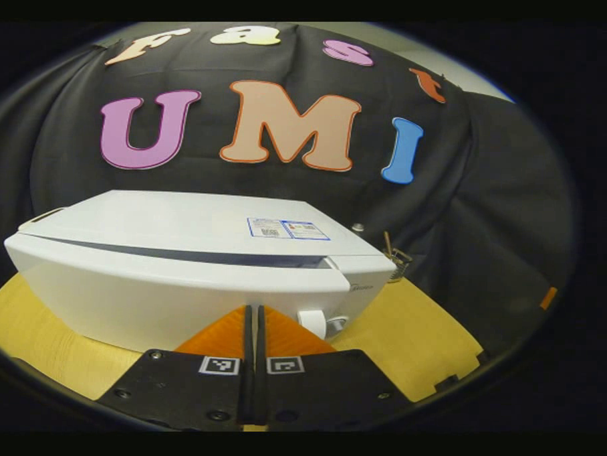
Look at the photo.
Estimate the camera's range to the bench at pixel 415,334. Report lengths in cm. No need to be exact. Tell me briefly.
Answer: From the lens, the bench at pixel 415,334 is about 39 centimeters away.
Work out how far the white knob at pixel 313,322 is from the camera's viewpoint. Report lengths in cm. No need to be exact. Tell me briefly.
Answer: Along the camera's viewing axis, the white knob at pixel 313,322 is 15 centimeters out.
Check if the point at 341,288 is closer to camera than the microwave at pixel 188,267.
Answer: no
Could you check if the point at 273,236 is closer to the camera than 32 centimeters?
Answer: yes
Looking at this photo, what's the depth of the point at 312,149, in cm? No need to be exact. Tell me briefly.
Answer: The point at 312,149 sits 50 centimeters from the camera.
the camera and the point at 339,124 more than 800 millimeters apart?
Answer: no
